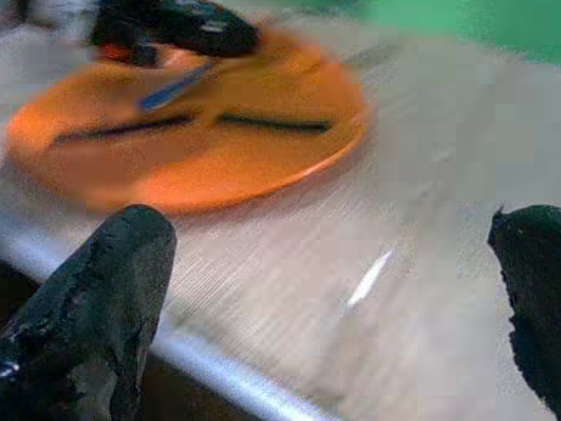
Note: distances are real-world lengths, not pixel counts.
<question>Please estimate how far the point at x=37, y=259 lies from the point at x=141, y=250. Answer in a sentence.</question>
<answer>The distance is about 18.5 centimeters.</answer>
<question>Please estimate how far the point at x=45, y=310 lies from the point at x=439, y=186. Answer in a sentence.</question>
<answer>The distance is about 22.7 centimeters.</answer>
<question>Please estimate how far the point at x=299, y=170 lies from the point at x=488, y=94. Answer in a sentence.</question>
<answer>The distance is about 15.4 centimeters.</answer>
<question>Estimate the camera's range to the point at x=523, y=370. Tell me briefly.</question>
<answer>Roughly 8.7 centimeters from the viewpoint.</answer>
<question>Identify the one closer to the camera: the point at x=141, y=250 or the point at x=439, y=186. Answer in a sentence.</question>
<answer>That's the point at x=141, y=250.</answer>
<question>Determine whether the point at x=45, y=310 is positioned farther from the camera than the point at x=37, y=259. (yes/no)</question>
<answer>No.</answer>
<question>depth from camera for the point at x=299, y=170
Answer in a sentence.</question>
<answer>That's 26.7 centimeters.</answer>
